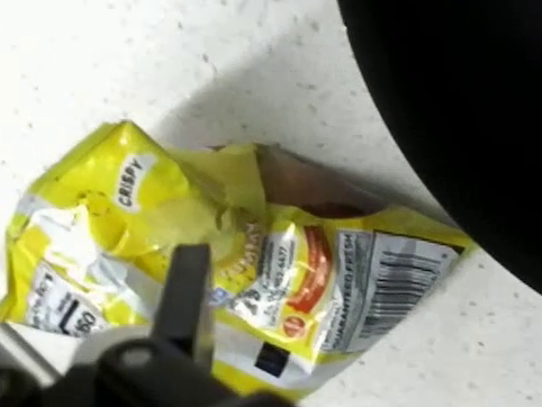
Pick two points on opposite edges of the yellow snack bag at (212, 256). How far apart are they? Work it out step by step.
Real size: about 13.2 cm
Endpoints: (20, 200), (406, 313)
Size in pixels = sqrt((406 - 20)^2 + (313 - 200)^2) = 402 px
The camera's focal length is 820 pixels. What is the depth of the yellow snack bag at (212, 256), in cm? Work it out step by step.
Distance from the camera = focal length * real size / size in pixels = 820 * 13.2 / 402 = 26.9 cm
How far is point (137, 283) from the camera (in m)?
0.251
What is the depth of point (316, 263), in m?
0.251
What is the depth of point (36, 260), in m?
0.270
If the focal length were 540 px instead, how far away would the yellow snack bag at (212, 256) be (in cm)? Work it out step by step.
Distance from the camera = focal length * real size / size in pixels = 540 * 13.2 / 402 = 17.7 cm
